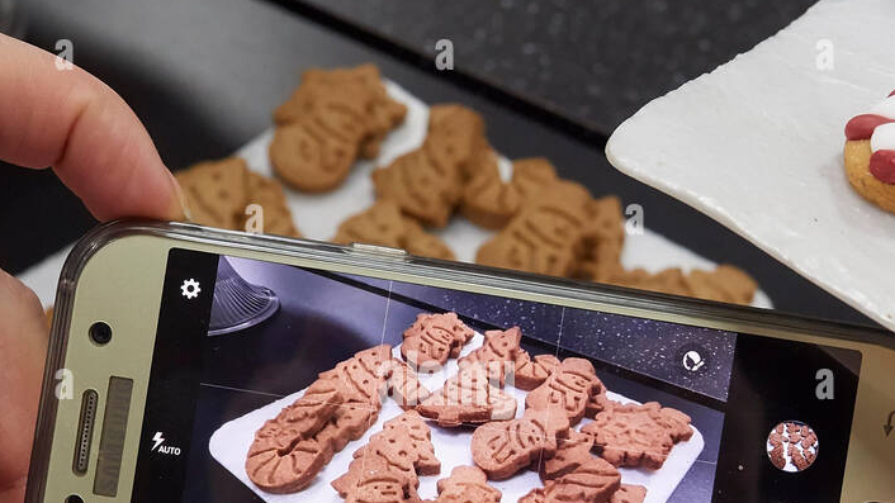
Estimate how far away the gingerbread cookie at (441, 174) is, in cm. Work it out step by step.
Opposite edges: (481, 117), (399, 210)
Physical size ≈ 3.1 cm
Apparent size = √((481 − 399)² + (210 − 117)²) = 124 px
Focal length ≈ 1670 px
Distance = focal length × physical size / apparent size = 1670 × 3.1 / 124 = 41.8 cm
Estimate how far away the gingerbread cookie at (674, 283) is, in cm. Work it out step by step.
Opposite edges: (614, 273), (756, 293)
Physical size ≈ 3.2 cm
Apparent size = √((756 − 614)² + (293 − 273)²) = 143 px
Distance = focal length × physical size / apparent size = 1670 × 3.2 / 143 = 37.4 cm
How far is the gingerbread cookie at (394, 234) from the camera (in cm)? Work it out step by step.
Opposite edges: (334, 236), (454, 257)
Physical size ≈ 2.9 cm
Apparent size = √((454 − 334)² + (257 − 236)²) = 122 px
Distance = focal length × physical size / apparent size = 1670 × 2.9 / 122 = 39.7 cm
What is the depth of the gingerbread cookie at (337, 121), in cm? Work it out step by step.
Opposite edges: (379, 73), (276, 176)
Physical size ≈ 3.7 cm
Apparent size = √((379 − 276)² + (176 − 73)²) = 146 px
Distance = focal length × physical size / apparent size = 1670 × 3.7 / 146 = 42.3 cm
